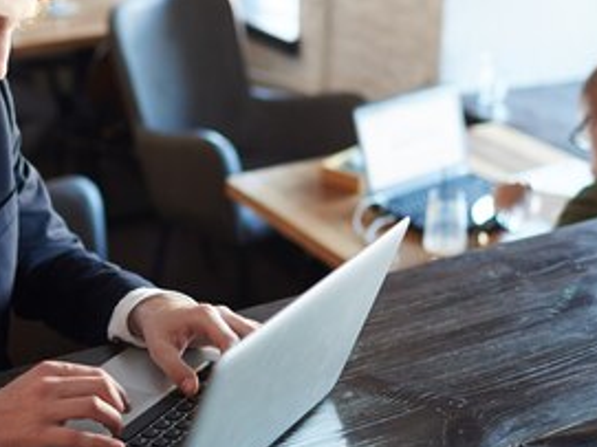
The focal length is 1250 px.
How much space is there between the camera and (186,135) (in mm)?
3370

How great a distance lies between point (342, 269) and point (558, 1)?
9.25ft

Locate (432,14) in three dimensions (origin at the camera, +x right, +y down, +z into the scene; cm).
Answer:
(39, -62, 368)

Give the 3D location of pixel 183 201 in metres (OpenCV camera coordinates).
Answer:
(-0.32, -0.06, 3.46)

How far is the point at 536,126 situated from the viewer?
3.49m

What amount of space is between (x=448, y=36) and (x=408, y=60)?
21 centimetres

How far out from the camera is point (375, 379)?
1.36 metres

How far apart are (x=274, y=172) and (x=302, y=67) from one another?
1.42 metres

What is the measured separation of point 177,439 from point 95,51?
3.33m

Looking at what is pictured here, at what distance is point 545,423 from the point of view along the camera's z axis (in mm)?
1258

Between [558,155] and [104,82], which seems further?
[104,82]

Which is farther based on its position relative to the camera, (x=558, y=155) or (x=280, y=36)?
(x=280, y=36)

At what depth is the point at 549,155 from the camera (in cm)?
320

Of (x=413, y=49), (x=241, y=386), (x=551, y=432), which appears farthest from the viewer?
(x=413, y=49)

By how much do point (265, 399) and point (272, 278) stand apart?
3.01 m

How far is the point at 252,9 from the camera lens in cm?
492

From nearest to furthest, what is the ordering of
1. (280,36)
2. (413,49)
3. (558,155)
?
(558,155) → (413,49) → (280,36)

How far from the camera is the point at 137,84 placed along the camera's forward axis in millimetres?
3562

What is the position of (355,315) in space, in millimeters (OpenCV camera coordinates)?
(58, 94, 1296)

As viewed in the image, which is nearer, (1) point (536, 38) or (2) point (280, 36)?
(1) point (536, 38)

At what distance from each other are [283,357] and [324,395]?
214 mm

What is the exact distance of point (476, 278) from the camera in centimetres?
157

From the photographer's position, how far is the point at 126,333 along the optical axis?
1.53 metres
